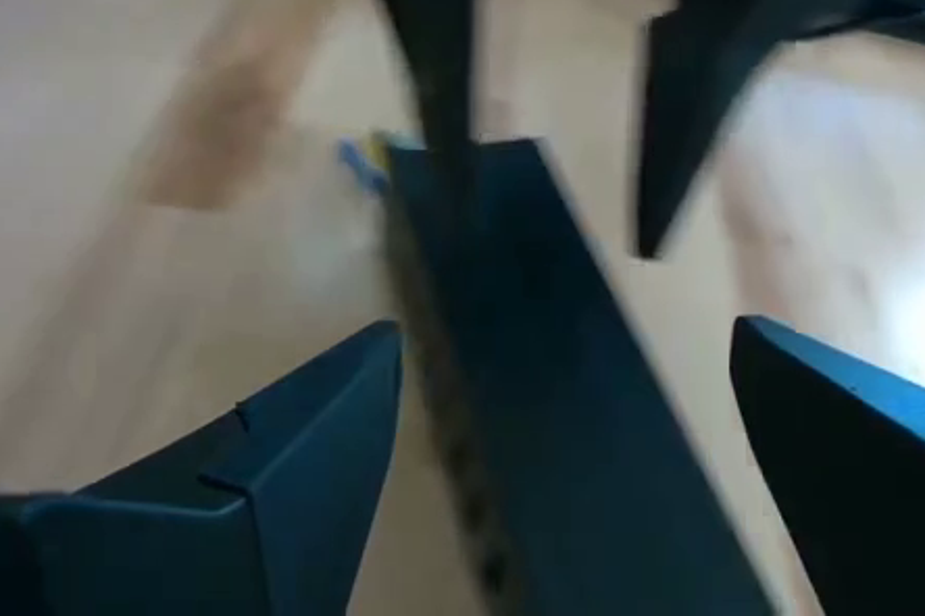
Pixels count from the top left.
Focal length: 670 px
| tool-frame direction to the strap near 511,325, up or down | down |
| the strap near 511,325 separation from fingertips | 8.2 cm |
